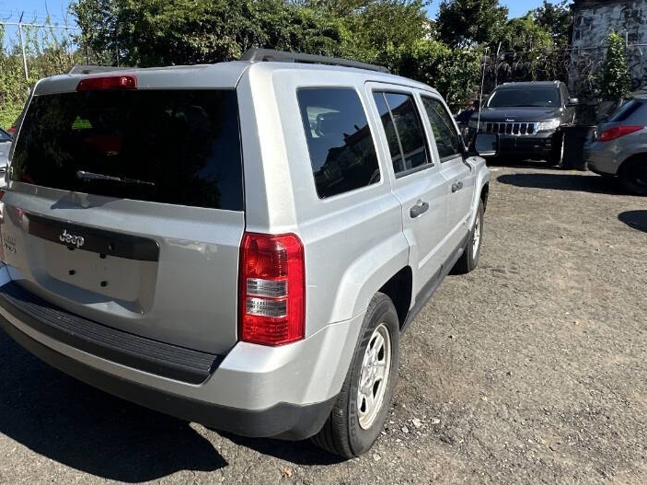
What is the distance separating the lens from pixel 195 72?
2075 mm

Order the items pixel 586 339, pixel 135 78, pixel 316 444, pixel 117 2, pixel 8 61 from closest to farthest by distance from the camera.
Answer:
pixel 135 78
pixel 316 444
pixel 586 339
pixel 8 61
pixel 117 2

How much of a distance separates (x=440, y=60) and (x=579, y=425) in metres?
16.5

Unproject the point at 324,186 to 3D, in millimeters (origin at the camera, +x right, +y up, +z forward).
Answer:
(-10, 237, 2222)

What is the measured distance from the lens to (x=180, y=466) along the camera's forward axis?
8.37 feet

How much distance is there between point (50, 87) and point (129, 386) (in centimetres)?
153

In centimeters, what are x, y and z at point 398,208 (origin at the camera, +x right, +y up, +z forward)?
(37, 18, 284)

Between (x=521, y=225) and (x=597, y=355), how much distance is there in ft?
12.0

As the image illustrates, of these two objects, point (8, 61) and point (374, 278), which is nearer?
point (374, 278)

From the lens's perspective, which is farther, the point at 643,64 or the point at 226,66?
the point at 643,64

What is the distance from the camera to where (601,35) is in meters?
17.2

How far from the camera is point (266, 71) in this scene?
6.79ft

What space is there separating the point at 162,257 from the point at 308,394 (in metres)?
0.79

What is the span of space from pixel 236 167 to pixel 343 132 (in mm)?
713

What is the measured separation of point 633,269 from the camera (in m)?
5.73

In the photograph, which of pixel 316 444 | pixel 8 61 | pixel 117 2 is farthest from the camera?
pixel 117 2

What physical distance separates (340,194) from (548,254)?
175 inches

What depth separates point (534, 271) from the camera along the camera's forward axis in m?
5.56

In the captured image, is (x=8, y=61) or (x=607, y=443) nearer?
(x=607, y=443)

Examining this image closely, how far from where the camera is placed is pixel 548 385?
3.52 meters

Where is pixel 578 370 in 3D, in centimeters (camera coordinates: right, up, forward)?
(155, -78, 372)

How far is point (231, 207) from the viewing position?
1.97m

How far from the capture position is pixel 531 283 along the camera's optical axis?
5.22 m
